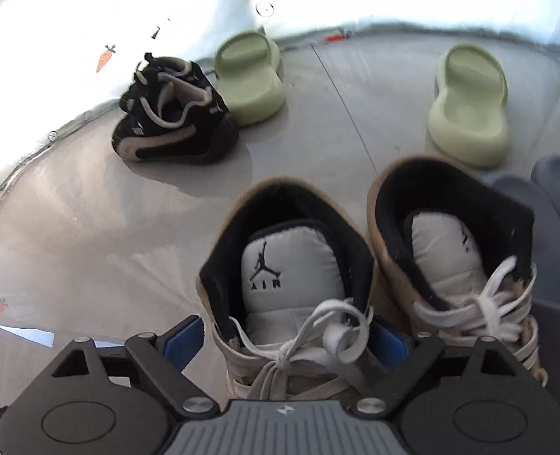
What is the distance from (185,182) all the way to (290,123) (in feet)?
0.471

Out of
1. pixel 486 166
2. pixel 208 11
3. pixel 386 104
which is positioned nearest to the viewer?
pixel 486 166

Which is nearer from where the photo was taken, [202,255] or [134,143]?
[202,255]

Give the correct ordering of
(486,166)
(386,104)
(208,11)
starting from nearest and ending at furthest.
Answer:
(486,166) < (386,104) < (208,11)

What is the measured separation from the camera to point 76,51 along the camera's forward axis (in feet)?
1.315

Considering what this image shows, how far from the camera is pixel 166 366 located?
0.069 m

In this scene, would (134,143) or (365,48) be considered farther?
(365,48)

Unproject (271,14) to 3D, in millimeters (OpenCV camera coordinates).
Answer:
(-17, -388, 428)

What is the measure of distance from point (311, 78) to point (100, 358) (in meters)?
0.432

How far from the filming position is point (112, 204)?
34.4 centimetres

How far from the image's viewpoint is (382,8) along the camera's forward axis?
1.366 feet

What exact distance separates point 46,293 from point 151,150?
24.0 cm

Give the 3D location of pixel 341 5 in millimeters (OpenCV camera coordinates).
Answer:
(109, -413, 418)

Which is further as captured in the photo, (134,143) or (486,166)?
(134,143)

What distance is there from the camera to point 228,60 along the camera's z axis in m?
0.397

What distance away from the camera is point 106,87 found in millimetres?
488

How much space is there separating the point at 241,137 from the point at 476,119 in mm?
277

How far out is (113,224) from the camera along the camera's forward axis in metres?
0.322

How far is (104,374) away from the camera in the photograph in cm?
6.2

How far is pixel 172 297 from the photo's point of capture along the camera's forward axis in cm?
24.8

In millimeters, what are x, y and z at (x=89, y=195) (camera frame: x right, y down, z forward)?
(-288, -55, 375)

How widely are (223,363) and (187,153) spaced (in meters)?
0.226

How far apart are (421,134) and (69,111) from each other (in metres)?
0.694
